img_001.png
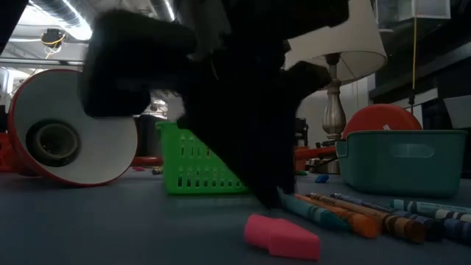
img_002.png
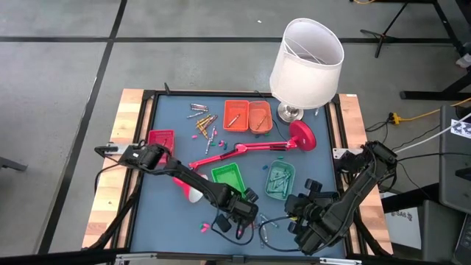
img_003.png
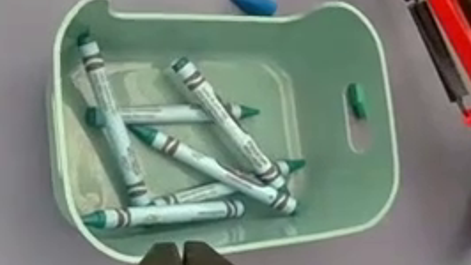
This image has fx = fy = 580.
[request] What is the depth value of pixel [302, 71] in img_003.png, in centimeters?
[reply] 31.3 cm
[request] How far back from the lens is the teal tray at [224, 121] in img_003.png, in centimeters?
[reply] 28.3 cm
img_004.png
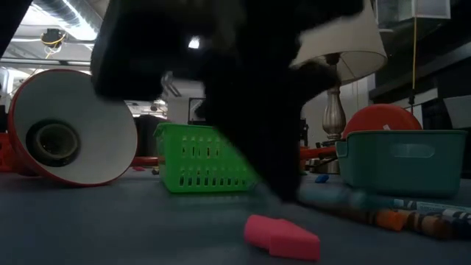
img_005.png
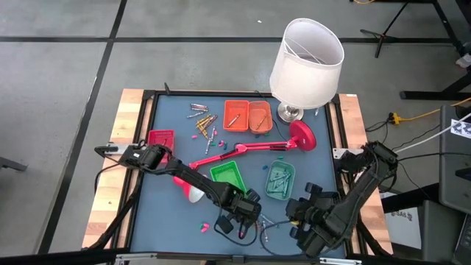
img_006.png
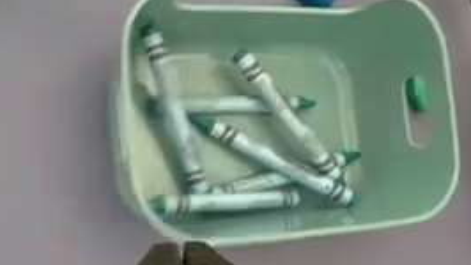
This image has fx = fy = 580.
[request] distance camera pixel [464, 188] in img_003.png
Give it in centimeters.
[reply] 38.5 cm
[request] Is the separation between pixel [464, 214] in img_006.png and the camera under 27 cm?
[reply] no
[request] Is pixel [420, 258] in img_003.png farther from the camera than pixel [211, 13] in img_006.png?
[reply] yes
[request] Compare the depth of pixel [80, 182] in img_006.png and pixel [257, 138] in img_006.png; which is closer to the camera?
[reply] pixel [80, 182] in img_006.png
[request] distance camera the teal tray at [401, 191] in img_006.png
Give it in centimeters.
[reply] 29.3 cm
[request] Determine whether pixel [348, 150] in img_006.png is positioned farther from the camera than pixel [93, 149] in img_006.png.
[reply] yes
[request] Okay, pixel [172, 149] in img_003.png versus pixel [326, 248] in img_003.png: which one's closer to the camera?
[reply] pixel [172, 149] in img_003.png
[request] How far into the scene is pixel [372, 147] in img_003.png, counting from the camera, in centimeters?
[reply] 28.5 cm
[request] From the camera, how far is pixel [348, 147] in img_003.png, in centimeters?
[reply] 29.6 cm
